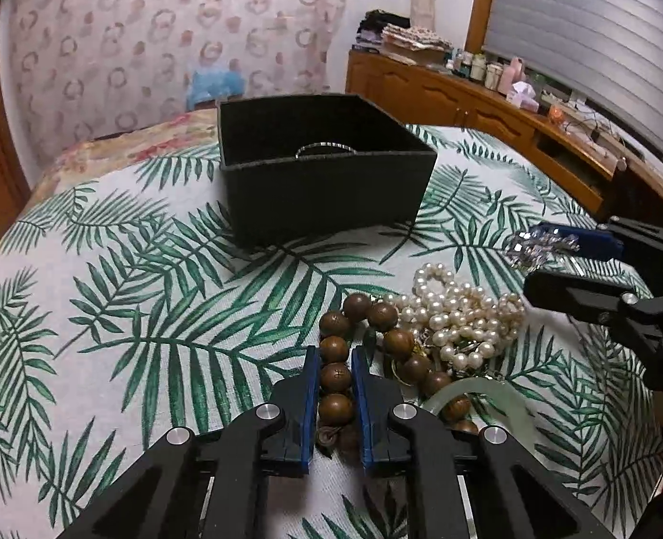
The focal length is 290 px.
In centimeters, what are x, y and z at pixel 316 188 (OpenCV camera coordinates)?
(-0.8, -4.4, 15.7)

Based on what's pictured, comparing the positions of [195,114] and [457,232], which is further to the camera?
[195,114]

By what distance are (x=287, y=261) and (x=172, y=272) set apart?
70mm

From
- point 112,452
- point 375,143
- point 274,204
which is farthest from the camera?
point 375,143

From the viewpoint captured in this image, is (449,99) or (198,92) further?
(198,92)

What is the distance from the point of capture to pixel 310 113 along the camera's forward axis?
0.236 m

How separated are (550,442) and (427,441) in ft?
0.371

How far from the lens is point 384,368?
0.132m

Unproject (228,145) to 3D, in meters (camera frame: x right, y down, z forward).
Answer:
(-0.088, -0.106, 0.225)

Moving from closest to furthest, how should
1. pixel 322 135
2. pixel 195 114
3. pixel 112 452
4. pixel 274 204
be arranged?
pixel 112 452 < pixel 274 204 < pixel 322 135 < pixel 195 114

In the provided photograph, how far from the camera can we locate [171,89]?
4.718 ft

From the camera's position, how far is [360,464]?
101 mm

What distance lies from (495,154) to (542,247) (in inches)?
11.51

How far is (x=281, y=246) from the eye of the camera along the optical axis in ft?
0.588

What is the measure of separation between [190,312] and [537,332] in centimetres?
20.8

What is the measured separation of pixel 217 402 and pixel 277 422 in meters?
0.055

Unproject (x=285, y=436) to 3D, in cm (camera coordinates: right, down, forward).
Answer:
(-1.3, 4.6, 7.1)

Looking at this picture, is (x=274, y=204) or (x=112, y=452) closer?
(x=112, y=452)

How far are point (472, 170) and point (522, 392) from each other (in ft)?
0.796

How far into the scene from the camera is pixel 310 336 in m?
0.140

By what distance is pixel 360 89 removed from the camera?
6.070 ft

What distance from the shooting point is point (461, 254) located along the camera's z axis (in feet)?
0.626

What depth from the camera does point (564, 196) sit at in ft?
0.967
